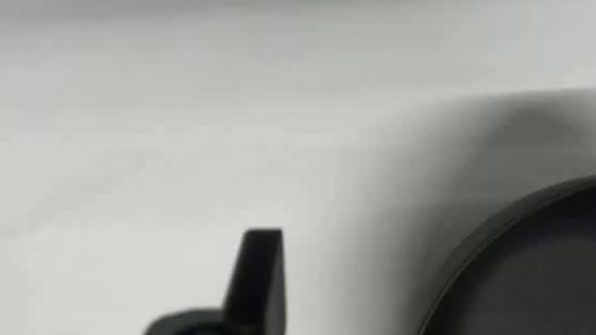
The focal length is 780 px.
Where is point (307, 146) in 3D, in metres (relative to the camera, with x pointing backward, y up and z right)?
(-0.319, 0.008, 0.004)

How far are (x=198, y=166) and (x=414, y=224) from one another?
92mm

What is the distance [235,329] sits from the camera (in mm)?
112

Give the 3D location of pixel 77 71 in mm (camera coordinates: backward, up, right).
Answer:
(-312, 36, -84)

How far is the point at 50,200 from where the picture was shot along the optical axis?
12.36 inches

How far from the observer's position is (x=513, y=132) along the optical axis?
32.5 cm

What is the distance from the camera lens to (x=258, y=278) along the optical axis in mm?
133

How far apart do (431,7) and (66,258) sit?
0.18 metres

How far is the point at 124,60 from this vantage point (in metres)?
0.31

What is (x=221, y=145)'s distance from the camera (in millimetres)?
317

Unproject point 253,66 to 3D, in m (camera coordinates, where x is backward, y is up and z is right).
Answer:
(-0.316, 0.039, -0.017)

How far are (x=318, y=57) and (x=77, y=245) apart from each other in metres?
0.12

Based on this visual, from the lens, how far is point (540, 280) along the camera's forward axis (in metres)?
0.33

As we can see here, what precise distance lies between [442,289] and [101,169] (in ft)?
0.46

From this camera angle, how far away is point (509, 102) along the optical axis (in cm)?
32.4

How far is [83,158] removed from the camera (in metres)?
0.31

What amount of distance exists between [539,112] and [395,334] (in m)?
0.11

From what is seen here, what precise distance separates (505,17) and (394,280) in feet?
0.39
